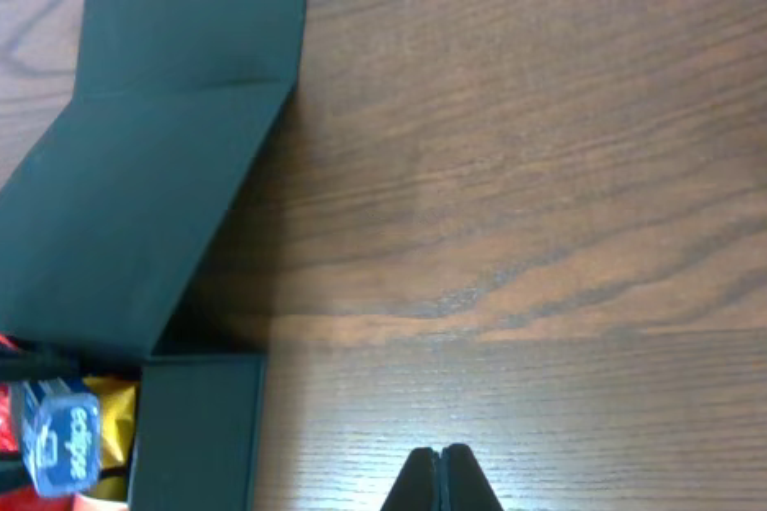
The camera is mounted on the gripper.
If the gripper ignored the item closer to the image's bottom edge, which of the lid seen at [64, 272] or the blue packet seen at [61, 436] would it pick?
the lid
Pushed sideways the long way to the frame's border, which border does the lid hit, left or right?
right
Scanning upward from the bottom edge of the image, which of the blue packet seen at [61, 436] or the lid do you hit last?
the lid
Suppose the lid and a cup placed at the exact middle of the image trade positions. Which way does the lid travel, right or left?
right
